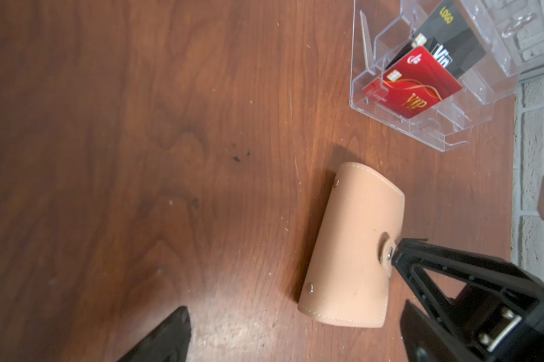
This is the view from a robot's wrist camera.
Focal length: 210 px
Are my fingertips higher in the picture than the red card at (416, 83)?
no
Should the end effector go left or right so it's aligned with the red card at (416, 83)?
right
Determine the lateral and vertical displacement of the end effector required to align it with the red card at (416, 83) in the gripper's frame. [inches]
4.2 inches right, 3.2 inches up
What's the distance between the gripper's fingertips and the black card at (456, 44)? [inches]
8.7 inches
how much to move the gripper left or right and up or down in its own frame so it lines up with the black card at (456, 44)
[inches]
5.1 inches right, 4.3 inches up
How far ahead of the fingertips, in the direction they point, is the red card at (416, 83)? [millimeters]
147 millimeters
